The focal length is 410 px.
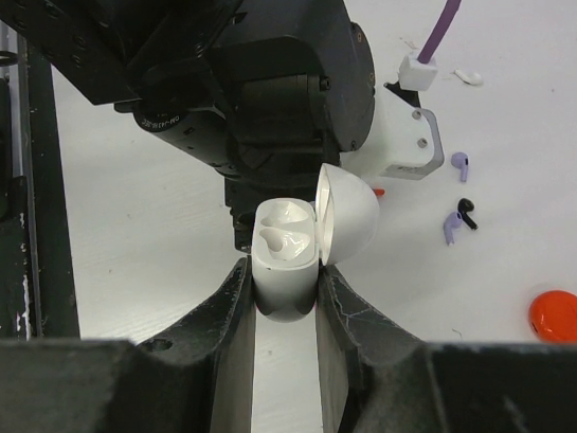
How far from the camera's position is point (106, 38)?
162mm

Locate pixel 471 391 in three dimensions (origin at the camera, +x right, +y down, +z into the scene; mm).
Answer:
(14, 14, 32)

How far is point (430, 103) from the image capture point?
0.47 metres

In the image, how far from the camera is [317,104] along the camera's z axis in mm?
166

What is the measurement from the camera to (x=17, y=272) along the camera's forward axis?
1.255ft

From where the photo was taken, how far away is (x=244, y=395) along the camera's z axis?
99 mm

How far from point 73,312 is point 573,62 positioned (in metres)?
0.61

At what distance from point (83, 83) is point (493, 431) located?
202 mm

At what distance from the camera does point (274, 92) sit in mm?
172

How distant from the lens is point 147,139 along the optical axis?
45.5 centimetres

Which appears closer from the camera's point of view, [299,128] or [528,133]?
[299,128]

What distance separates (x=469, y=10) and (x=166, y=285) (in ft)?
1.69

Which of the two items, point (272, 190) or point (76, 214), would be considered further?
point (76, 214)

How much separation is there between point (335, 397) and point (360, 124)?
0.446ft

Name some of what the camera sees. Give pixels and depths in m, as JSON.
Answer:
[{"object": "white charging case", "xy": [287, 252], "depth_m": 0.127}, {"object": "red round case", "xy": [562, 316], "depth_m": 0.335}]

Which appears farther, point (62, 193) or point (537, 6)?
point (537, 6)

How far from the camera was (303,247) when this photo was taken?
0.417 ft

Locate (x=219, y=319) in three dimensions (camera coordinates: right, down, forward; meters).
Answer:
(-0.015, 0.023, 0.091)
